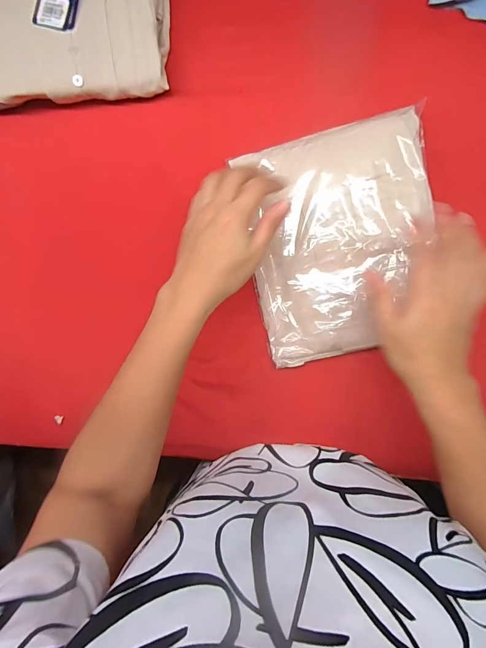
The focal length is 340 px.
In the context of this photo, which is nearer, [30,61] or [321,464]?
[321,464]

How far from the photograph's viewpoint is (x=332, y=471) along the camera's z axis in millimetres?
290

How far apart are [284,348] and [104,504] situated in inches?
9.34

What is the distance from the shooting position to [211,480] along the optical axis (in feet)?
0.878

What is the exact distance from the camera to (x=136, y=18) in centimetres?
39.3

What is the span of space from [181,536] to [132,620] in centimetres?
4.8

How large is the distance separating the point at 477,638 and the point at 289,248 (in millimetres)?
333

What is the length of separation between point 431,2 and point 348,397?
1.506ft

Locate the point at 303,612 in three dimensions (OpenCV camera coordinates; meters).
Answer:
(0.034, 0.161, 0.190)

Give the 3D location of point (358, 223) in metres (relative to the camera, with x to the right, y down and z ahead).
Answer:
(0.127, -0.111, 0.374)

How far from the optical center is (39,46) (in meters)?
0.391

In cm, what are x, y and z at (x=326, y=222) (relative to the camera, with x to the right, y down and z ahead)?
(9.3, -11.2, 37.8)

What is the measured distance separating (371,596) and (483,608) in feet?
0.180

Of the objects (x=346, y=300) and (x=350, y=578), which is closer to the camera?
(x=350, y=578)

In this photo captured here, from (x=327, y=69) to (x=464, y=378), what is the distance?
0.386 meters

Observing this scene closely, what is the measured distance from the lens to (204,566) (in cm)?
20.1

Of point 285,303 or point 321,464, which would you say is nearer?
point 321,464

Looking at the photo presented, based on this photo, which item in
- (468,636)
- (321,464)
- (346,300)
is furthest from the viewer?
(346,300)

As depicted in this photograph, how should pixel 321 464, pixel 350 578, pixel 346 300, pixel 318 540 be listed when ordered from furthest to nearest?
pixel 346 300, pixel 321 464, pixel 318 540, pixel 350 578

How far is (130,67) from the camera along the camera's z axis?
0.395 meters

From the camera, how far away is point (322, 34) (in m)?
0.409

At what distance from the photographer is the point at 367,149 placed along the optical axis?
36.5cm

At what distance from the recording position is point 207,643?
0.571 feet
